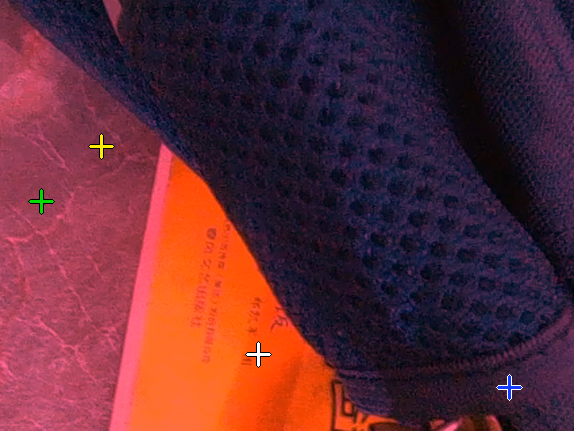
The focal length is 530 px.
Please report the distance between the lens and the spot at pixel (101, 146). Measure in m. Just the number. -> 0.144
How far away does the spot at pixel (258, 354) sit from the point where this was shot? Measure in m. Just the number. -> 0.149
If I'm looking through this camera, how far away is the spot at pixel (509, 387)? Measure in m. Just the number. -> 0.067
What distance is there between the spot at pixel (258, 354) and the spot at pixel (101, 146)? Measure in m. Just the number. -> 0.071
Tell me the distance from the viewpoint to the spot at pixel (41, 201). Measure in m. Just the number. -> 0.139
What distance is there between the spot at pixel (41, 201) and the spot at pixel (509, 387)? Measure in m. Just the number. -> 0.121
